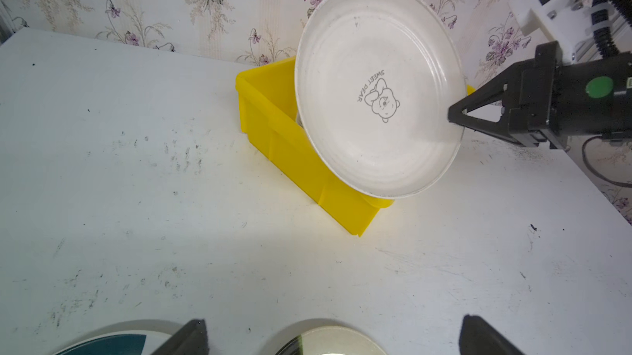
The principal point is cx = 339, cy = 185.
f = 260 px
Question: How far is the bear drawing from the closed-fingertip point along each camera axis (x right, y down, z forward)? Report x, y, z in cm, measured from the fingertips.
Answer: [4.9, -13.6, 18.6]

